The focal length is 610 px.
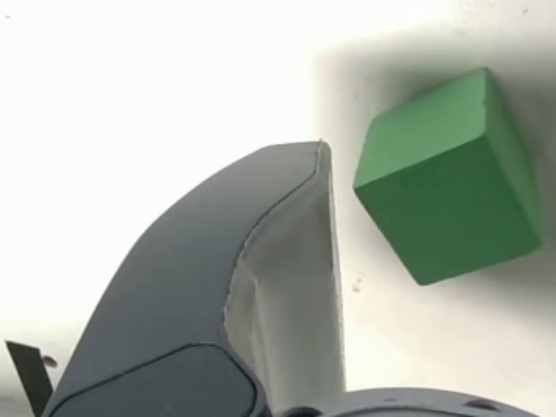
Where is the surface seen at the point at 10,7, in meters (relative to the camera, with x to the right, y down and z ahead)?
(-0.090, -0.068, 0.211)

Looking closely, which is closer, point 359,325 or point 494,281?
point 494,281

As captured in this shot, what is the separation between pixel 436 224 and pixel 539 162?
0.050 meters

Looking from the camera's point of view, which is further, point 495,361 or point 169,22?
point 495,361

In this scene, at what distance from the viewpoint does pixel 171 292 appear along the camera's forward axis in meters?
0.085

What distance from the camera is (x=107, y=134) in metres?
0.232

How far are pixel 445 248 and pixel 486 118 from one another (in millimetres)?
39

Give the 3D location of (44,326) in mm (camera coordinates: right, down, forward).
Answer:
(-118, 60, 318)

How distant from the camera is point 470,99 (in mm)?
166

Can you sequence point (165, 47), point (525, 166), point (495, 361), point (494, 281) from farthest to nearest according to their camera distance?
1. point (495, 361)
2. point (494, 281)
3. point (165, 47)
4. point (525, 166)

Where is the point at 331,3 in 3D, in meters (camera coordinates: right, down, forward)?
(0.016, -0.060, 0.180)

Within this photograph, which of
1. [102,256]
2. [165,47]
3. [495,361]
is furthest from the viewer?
[102,256]

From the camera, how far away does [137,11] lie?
199 mm

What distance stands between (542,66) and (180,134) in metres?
0.124

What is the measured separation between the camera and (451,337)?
9.74 inches

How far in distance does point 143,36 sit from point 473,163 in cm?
11.6

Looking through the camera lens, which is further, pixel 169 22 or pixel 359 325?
pixel 359 325

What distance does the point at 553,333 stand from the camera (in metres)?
0.231

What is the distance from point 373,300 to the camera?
24.6 cm

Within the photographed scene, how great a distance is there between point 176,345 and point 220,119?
146 mm

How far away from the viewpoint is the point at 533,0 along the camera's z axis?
16.3 centimetres

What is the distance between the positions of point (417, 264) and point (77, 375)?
0.120 meters

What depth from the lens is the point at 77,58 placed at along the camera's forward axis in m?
0.216
